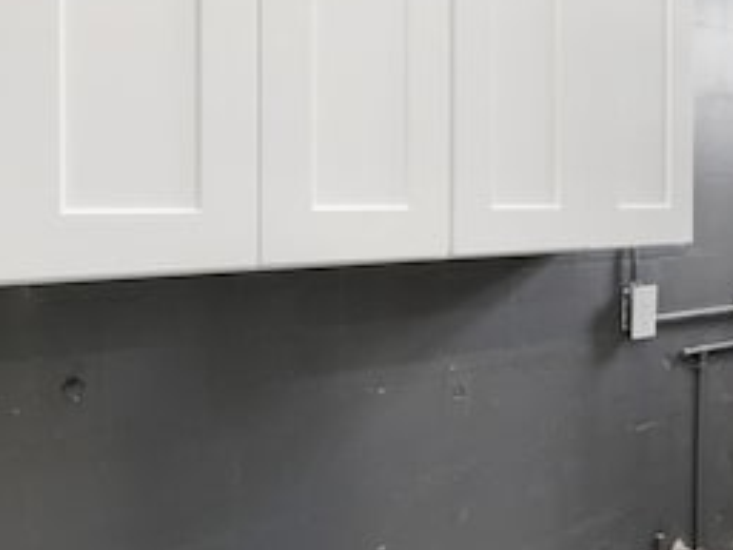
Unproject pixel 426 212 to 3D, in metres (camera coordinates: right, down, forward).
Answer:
(0.10, -0.10, 1.31)

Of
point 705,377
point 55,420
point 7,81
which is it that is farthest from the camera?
point 705,377

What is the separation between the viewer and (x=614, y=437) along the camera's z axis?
2035mm

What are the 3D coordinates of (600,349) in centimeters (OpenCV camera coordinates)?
(55, 17, 200)

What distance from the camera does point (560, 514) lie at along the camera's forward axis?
6.40ft

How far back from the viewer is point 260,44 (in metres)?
1.14

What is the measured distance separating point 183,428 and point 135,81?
2.03 feet

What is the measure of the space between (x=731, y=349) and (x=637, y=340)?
0.38 meters

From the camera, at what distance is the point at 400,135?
1.28 m

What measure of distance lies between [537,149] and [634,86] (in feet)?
0.93

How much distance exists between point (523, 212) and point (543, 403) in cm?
62

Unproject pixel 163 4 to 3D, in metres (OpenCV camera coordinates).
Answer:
(-0.23, -0.32, 1.07)

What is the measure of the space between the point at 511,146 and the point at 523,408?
68 centimetres

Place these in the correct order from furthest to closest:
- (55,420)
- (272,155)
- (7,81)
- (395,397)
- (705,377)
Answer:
(705,377) → (395,397) → (55,420) → (272,155) → (7,81)

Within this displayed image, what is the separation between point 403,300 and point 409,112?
496mm

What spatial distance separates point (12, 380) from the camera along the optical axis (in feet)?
4.44

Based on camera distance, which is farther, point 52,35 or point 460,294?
point 460,294

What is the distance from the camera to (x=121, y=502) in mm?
1442

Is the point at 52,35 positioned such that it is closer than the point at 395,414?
Yes

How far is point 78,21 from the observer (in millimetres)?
1023

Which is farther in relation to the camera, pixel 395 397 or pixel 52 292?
pixel 395 397

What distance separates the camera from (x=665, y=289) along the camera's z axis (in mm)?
2110

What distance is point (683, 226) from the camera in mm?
1669
